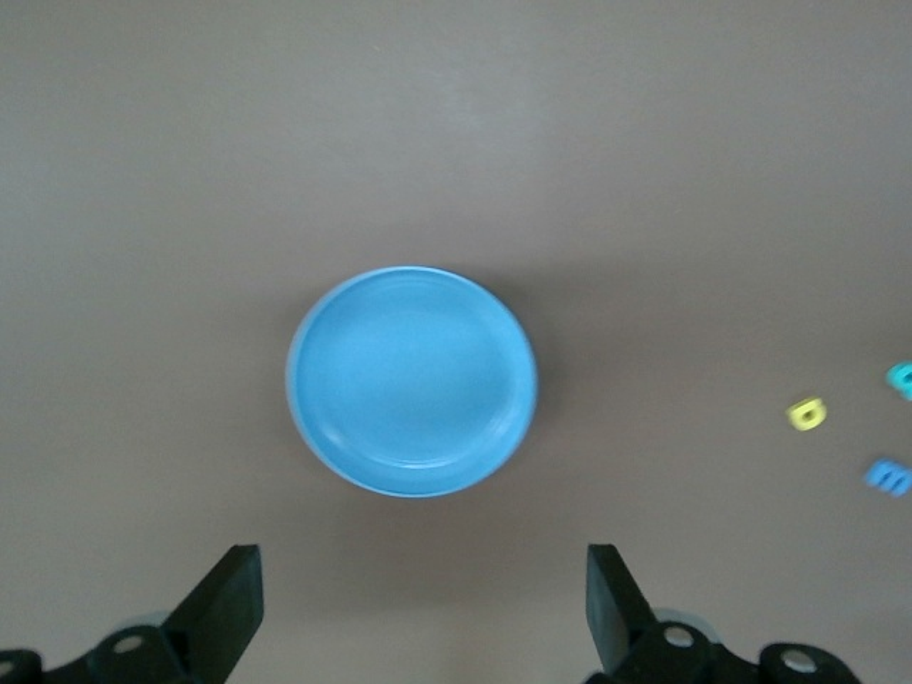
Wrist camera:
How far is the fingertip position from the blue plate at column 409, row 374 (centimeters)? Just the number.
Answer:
30
